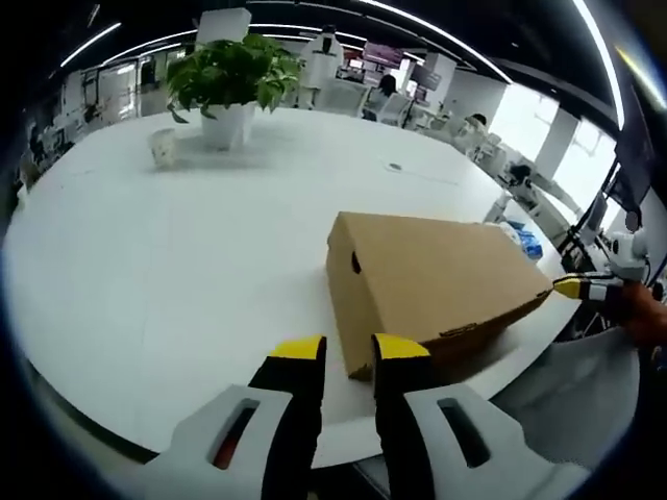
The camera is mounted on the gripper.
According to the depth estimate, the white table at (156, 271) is 21.4 cm from the camera.
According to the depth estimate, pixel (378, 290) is 16.5 cm from the camera.
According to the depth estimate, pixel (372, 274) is 17.6 cm from the camera.
